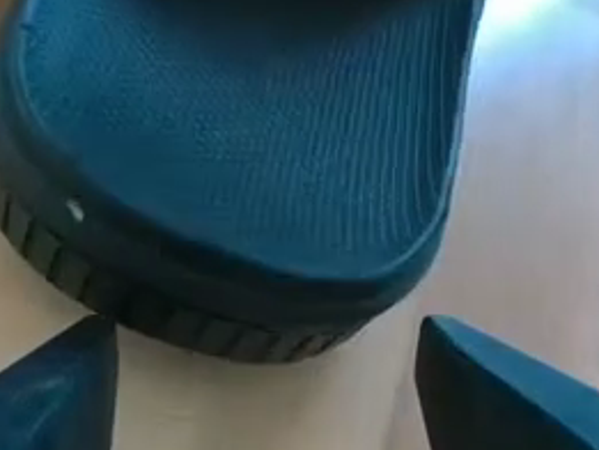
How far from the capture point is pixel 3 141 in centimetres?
10.3

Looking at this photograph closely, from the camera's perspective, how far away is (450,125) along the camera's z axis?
12.9cm

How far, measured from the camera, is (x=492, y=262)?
0.515 ft

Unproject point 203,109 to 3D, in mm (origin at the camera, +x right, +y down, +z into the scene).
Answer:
(-15, -18, 115)

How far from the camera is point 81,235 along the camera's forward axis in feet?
0.331

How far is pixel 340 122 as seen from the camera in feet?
0.402

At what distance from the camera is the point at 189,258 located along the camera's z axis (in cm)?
10.0

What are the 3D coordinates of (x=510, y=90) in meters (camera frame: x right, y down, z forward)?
(0.049, -0.032, 0.184)

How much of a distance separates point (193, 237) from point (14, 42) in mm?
42

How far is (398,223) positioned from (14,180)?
5.7 cm

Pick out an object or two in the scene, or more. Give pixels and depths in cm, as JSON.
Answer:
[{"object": "black slide", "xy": [239, 122], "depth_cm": 11.6}]

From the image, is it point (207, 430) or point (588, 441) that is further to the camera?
point (207, 430)

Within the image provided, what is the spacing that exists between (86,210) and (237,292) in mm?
24

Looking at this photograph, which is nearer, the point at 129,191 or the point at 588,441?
the point at 588,441

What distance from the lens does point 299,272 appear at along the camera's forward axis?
0.104 meters

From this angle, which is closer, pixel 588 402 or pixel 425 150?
pixel 588 402

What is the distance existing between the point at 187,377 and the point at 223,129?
42 mm

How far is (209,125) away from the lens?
114 mm
